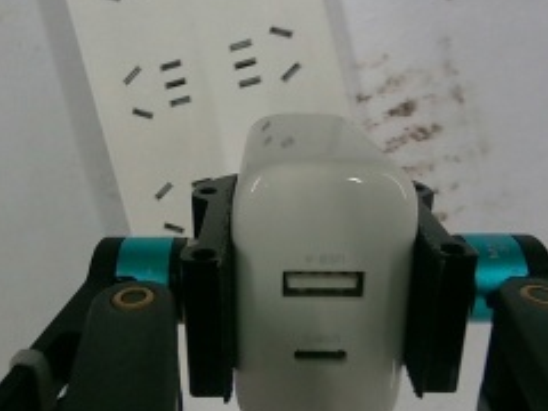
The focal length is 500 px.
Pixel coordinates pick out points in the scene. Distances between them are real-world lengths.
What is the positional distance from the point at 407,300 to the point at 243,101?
10.1 cm

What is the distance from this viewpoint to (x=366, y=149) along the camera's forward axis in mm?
89

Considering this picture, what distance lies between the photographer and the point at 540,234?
0.640 feet

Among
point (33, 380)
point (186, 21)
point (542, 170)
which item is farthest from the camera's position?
point (542, 170)

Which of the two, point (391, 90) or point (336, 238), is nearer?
point (336, 238)

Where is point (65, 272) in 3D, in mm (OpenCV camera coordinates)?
(-91, 29, 215)

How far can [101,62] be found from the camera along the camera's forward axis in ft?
0.562

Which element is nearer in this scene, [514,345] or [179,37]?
[514,345]

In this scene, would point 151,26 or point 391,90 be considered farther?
point 391,90

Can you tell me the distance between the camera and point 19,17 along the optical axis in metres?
0.199

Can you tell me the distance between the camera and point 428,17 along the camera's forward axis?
0.612 feet

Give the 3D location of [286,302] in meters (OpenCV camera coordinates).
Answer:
(0.002, 0.017, 0.087)

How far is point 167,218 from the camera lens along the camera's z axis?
0.177 metres

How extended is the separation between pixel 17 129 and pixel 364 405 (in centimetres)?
18.4

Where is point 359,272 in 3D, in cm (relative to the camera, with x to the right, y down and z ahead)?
(1.4, 1.1, 8.6)

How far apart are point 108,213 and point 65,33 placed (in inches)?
3.03

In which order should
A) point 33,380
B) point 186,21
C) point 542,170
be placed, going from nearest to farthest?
point 33,380
point 186,21
point 542,170

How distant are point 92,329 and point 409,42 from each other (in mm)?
165

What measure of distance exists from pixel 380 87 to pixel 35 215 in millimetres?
154

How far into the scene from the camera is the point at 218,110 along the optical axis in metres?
0.170

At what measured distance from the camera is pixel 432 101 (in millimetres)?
191

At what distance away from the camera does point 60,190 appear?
20.9 cm

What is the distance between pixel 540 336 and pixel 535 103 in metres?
0.150
